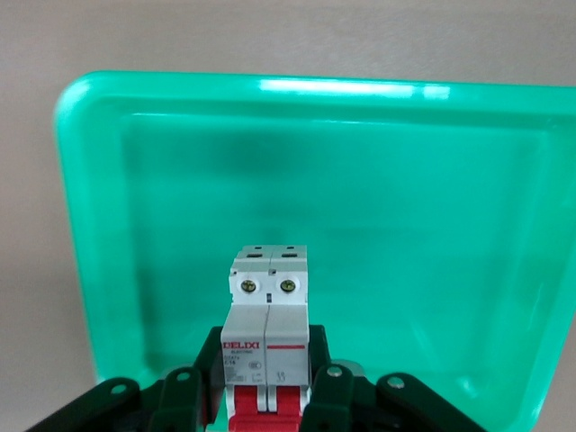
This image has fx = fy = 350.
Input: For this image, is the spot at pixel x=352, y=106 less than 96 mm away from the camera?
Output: No
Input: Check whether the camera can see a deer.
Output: No
